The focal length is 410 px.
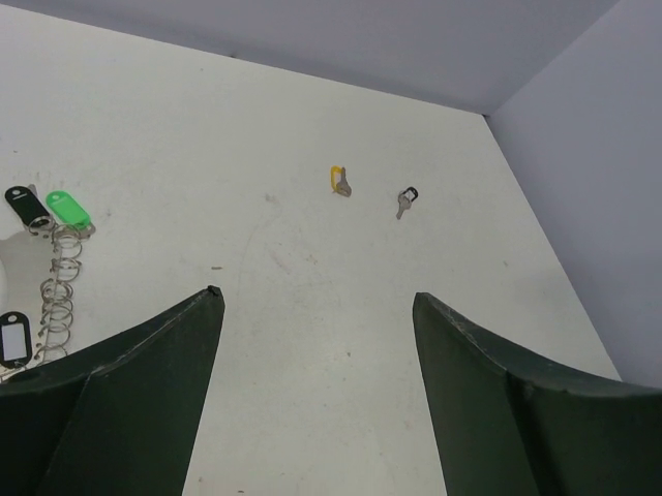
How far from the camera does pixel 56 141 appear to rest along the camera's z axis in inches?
16.87

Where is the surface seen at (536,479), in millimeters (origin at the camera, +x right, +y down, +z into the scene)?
(33, 36, 64)

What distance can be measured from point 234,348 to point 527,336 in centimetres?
49.2

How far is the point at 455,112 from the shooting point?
2.942ft

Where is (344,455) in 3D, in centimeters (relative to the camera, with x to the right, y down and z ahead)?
(1.7, 21.5, 43.0)

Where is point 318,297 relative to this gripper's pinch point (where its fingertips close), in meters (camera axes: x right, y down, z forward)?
(-0.008, 0.038, 0.355)

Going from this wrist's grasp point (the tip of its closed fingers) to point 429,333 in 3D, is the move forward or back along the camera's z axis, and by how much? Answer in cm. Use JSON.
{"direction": "back", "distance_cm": 2.5}

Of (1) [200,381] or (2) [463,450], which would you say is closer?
(2) [463,450]

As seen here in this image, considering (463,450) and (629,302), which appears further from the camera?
(629,302)

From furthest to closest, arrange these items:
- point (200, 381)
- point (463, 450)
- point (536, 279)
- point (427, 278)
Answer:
1. point (536, 279)
2. point (427, 278)
3. point (200, 381)
4. point (463, 450)

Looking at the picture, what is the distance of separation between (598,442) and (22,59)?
1.970 feet

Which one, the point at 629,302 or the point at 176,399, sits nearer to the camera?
the point at 176,399

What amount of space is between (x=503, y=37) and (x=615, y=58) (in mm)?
225

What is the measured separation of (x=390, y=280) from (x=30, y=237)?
1.379 ft

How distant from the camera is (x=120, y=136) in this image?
46.9cm

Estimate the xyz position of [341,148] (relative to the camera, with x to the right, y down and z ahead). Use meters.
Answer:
(0.021, -0.167, 0.652)

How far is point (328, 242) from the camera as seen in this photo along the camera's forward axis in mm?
551

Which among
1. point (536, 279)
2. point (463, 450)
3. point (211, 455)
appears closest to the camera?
point (463, 450)

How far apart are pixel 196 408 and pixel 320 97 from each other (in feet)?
2.10

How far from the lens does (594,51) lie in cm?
80.3

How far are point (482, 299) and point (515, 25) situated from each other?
1.678 ft

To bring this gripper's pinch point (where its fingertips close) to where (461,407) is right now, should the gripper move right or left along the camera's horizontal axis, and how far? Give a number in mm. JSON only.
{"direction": "right", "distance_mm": 36}

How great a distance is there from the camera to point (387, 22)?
2.156 feet

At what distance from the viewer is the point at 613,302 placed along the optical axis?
2.610ft

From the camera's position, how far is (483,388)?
8.0 centimetres

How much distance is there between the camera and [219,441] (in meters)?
0.38

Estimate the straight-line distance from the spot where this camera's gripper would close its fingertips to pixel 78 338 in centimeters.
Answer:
30.9
